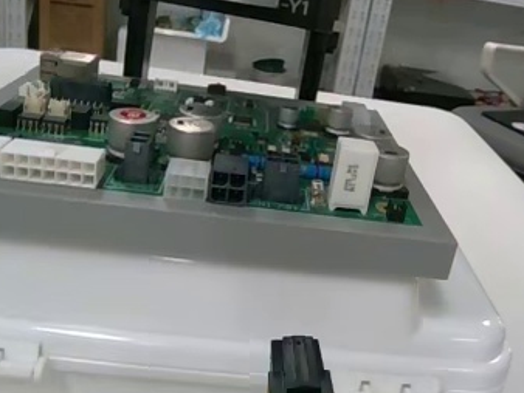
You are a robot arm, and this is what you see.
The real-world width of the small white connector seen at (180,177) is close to 0.6 inches.
